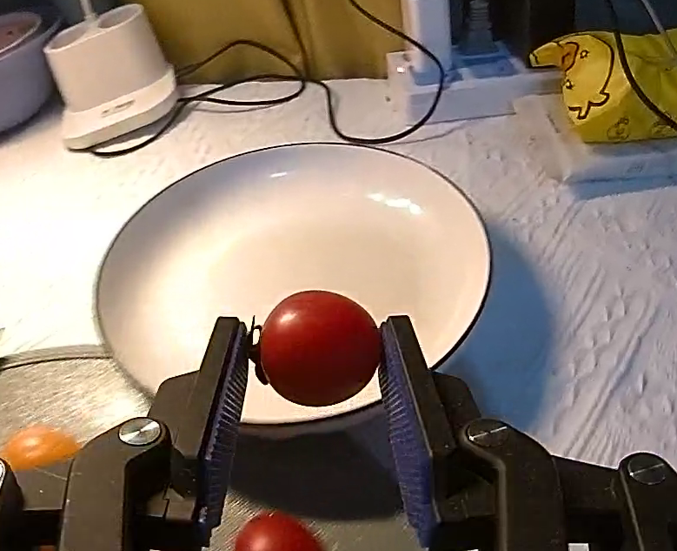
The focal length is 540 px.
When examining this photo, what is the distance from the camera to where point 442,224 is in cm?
25.8

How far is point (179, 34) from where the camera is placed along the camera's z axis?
0.406 m

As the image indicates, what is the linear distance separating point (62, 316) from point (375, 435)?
17.3 cm

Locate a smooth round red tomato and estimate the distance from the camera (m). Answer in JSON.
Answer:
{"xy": [319, 346], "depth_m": 0.115}

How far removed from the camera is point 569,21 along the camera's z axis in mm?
310

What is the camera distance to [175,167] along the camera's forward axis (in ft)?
1.139

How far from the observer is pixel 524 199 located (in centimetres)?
28.5

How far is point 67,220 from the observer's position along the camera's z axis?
0.314 m

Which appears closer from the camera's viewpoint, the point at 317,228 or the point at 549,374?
the point at 549,374

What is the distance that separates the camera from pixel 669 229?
0.833 ft

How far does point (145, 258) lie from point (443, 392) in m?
0.201

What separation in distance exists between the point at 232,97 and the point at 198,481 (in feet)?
1.257

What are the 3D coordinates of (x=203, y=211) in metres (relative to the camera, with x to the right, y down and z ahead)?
(-0.073, -0.034, 0.285)

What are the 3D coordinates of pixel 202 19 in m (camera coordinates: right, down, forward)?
(-0.111, -0.207, 0.394)

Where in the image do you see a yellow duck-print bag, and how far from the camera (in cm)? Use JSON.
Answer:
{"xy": [654, 86], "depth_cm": 24.9}

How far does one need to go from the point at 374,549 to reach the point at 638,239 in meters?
0.202

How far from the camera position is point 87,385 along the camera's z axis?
0.225 meters

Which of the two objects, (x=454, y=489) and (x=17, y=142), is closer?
(x=454, y=489)

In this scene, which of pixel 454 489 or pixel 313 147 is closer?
pixel 454 489
